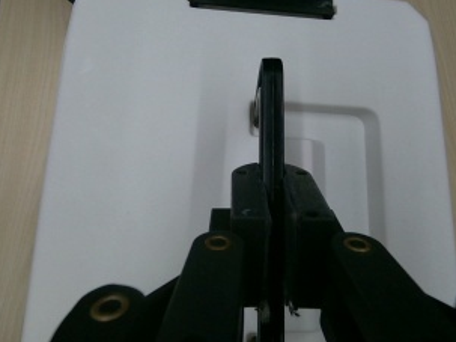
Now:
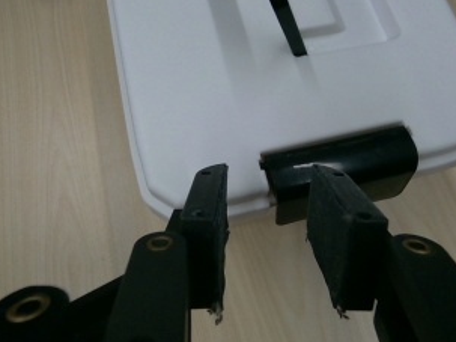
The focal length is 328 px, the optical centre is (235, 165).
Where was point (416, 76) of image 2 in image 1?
hidden
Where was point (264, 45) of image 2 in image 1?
hidden
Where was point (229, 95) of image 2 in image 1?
hidden
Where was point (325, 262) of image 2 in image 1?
on the gripper
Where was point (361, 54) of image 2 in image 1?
hidden
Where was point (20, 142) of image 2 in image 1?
[11, 180]
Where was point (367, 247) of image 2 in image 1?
on the gripper
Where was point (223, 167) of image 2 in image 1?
on the gripper
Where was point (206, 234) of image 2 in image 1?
on the gripper
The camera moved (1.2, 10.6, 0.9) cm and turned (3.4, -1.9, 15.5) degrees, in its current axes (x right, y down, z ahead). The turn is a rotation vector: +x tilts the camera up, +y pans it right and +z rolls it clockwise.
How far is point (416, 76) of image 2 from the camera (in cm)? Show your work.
Same point in image 1: hidden, so can't triangulate
Estimated depth: about 16.1 cm
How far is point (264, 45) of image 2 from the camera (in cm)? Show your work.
Same point in image 1: hidden, so can't triangulate
Estimated depth: about 16.3 cm
